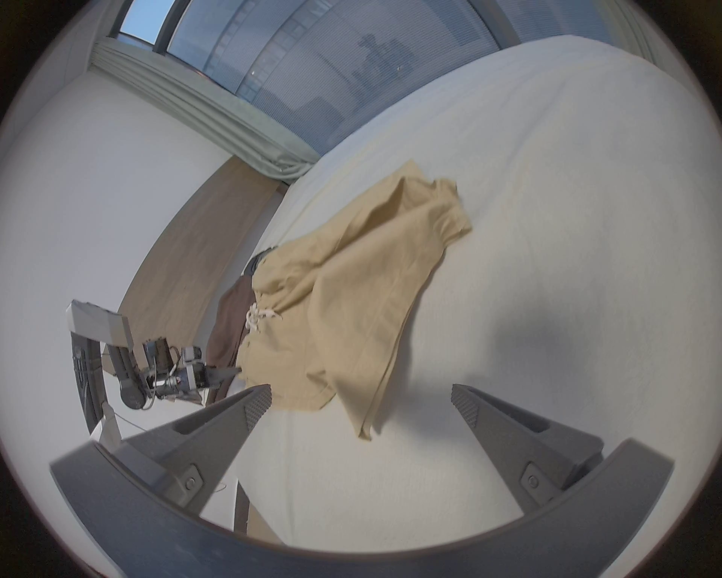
**Question:** From this vantage point, how far off is point <328, 175> (cm)? A rough figure will do.
**Answer:** 64 cm

**Question:** Estimate the camera's range to point <288, 215>. In cm, please. A rough figure will do.
**Answer:** 76 cm

**Question:** What is the true 3D distance from point <315, 196> to point <311, 151> (cm)? A rough figure will do.
**Answer:** 79 cm

**Question:** What's the distance from my viewpoint to point <460, 137> (cm)? A rough figure will do.
**Answer:** 24 cm

**Question:** depth from camera for point <315, 196>
In cm, please. A rough figure will do.
**Answer:** 59 cm

**Question:** Looking at this photo, would you say point <301, 144> is nearer to the camera than point <388, 139>?
**Answer:** nope

